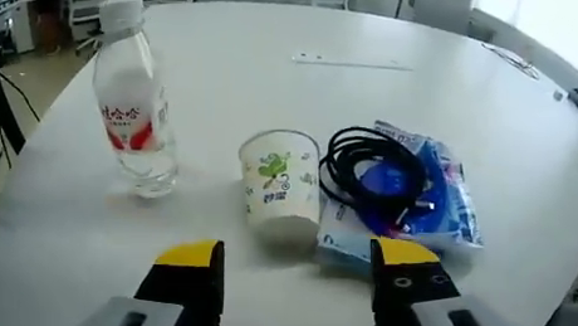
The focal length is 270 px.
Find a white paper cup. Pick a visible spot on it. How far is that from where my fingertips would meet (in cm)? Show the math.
Where the fingertips would meet: pixel (292, 228), depth ≈ 12.4 cm
White paper cup: pixel (278, 159), depth ≈ 20.3 cm
Forward = object depth - fingertip depth = 20.3 - 12.4 = 7.9 cm
Right of the fingertips ≈ -1.3 cm
Down from the fingertips ≈ -2.5 cm
Total distance = √(forward² + right² + down²) = √(7.9² + (-1.3)² + (-2.5)²) = 8.4 cm
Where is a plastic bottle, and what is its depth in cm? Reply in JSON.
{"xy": [130, 87], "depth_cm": 15.3}
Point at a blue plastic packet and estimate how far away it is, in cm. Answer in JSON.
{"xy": [445, 228], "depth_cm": 19.6}
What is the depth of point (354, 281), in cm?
18.3
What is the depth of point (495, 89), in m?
0.623
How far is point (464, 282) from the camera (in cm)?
18.0
